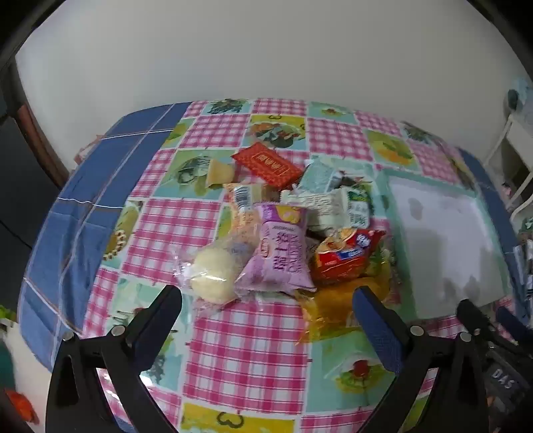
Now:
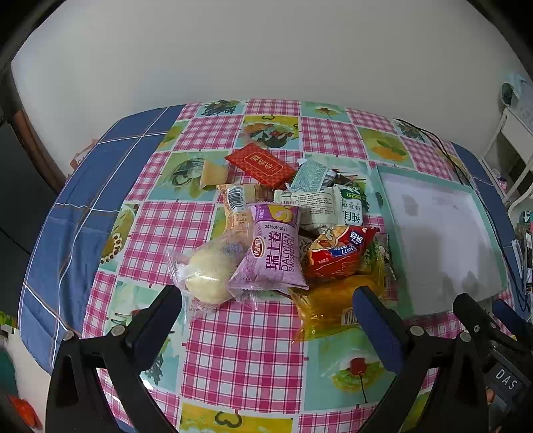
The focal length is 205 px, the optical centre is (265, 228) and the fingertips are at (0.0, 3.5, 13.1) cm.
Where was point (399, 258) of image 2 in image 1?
[404, 262]
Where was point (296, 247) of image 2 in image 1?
[303, 249]
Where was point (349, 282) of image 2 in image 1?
[354, 284]
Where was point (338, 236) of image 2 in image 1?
[345, 238]
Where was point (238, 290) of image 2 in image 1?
[243, 291]
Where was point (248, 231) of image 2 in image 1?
[255, 231]
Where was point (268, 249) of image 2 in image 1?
[276, 250]
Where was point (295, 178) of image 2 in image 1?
[302, 178]
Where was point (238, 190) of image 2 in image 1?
[245, 190]
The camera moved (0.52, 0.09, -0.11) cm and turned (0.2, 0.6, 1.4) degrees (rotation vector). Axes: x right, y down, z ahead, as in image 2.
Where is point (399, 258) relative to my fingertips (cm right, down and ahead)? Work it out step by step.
Match in image 1: (404, 262)
Lens distortion: too large to triangulate
Estimated depth ~ 20.5 cm
Right of the camera ~ 16.0 cm
Down from the camera ~ 3.5 cm
From the fingertips = (right, down, depth) - fingertips = (16.0, 3.5, 20.5) - (0.0, 3.5, 13.1) = (16.0, 0.0, 7.4) cm
If I closed now, would that point be between the fingertips? no
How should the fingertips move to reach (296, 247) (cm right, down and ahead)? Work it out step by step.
Match in image 1: (303, 249)
Lens distortion: small
Without the rotation = (303, 249) rotated by (-0.2, -0.6, -1.4) degrees = (301, 249)
Shift in x = 301 - 296 = 5 px, too small to triangulate
Estimated depth ~ 18.0 cm
Right of the camera = (x - centre x) * depth / focal length = (296 - 265) * 18.0 / 205 = 2.7 cm
Down from the camera = (y - centre y) * depth / focal length = (247 - 228) * 18.0 / 205 = 1.7 cm
From the fingertips = (right, down, depth) - fingertips = (2.7, 1.7, 18.0) - (0.0, 3.5, 13.1) = (2.7, -1.8, 4.9) cm
If I closed now, would that point be between the fingertips? no
